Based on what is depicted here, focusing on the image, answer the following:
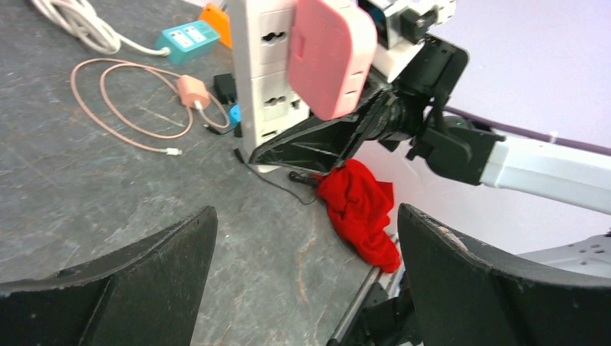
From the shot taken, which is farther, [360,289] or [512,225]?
[512,225]

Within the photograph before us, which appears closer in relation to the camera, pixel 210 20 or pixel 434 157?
pixel 434 157

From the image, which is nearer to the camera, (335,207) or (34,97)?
(34,97)

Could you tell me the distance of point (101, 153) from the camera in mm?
344

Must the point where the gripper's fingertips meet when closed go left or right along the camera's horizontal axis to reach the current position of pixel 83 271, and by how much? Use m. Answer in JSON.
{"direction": "left", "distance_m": 0.053}

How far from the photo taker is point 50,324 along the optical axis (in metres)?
0.05

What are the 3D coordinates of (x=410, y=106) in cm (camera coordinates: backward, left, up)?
(-33.6, -10.8, 7.3)

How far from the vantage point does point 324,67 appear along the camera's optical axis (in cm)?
17.8

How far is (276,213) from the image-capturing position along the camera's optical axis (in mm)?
496

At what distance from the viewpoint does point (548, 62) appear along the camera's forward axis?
1.829 feet

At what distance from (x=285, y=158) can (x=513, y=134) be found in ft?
0.87

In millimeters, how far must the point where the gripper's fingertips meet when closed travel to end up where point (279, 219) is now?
352

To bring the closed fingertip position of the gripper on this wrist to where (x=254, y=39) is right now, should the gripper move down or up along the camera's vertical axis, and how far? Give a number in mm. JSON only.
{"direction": "up", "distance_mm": 99}

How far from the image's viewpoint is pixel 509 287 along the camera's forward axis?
67 millimetres

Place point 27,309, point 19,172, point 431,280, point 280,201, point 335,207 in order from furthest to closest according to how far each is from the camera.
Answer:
point 335,207 → point 280,201 → point 19,172 → point 431,280 → point 27,309

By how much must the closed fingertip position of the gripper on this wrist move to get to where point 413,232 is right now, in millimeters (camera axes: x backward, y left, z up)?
(23, -44, -5)

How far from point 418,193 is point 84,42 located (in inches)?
25.97

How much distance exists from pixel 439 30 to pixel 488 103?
17.6cm

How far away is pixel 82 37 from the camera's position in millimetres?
394

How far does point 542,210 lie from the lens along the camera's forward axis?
611 millimetres

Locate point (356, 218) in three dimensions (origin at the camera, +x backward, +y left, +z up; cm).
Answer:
(-59.5, -8.7, -8.6)

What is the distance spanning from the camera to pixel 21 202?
0.875 ft

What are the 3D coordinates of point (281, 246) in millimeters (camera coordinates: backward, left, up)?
(-460, 43, -108)

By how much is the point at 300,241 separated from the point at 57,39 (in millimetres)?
427

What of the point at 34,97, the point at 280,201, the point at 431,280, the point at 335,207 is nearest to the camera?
the point at 431,280

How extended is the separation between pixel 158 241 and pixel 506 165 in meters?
0.33

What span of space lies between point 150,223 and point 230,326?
0.464 feet
